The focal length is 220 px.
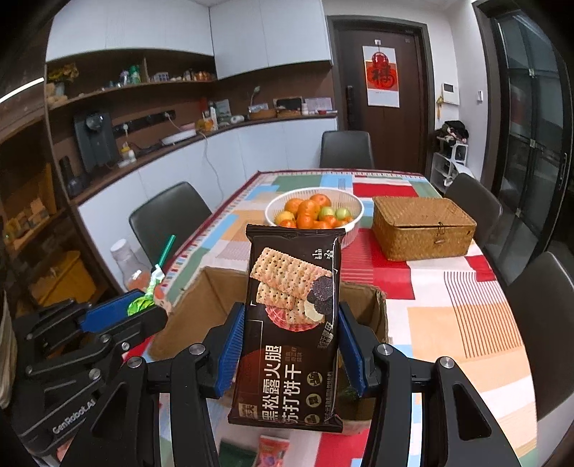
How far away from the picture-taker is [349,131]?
1.444m

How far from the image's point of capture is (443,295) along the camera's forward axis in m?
0.364

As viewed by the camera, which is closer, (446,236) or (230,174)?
(446,236)

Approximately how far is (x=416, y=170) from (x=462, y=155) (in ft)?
2.205

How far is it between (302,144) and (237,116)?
697 millimetres

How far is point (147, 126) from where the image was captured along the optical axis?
1.235 meters

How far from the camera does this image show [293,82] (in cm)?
164.7

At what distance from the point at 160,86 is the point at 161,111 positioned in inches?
10.09

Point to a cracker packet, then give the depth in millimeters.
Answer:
(292, 323), 106 millimeters

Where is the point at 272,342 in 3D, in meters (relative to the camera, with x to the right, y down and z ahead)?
(-0.009, 0.047, 0.103)

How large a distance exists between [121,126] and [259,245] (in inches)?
64.05

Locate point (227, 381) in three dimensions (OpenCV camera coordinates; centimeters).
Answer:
(-2.5, 5.3, 7.4)

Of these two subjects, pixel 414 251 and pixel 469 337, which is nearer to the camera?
pixel 469 337

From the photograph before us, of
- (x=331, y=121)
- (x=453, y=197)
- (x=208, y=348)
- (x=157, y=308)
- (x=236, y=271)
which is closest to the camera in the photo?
(x=208, y=348)

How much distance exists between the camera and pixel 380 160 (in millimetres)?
2113

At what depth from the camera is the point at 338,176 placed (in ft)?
3.130

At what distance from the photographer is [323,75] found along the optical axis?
5.129ft

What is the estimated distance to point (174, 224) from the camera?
830mm
